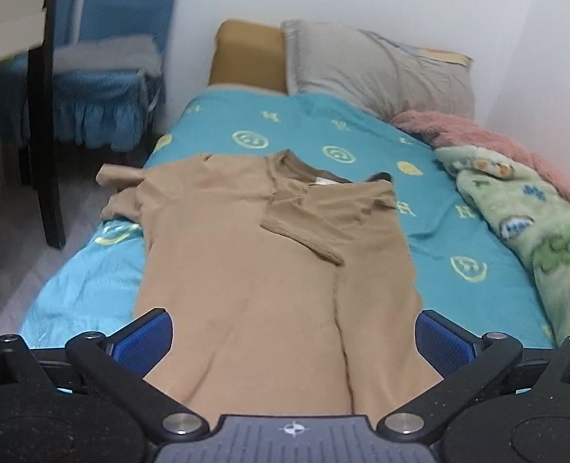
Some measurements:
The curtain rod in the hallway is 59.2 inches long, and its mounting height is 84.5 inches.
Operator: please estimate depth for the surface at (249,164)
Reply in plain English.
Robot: Looks like 66.7 cm.
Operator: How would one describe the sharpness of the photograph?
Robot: The photograph is somewhat soft, with fine details appearing slightly blurred.
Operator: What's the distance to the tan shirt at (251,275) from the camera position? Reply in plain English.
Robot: About 45.6 cm from the camera.
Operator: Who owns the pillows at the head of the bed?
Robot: The photograph does not reveal who owns the pillows.
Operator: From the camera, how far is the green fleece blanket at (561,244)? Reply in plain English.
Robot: It's about 58.6 cm away.
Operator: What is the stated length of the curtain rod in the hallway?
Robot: The stated length of the curtain rod is 59.2 inches.
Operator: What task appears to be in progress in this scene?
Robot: The gripper appears to be folding or arranging a garment laid out on a bed.
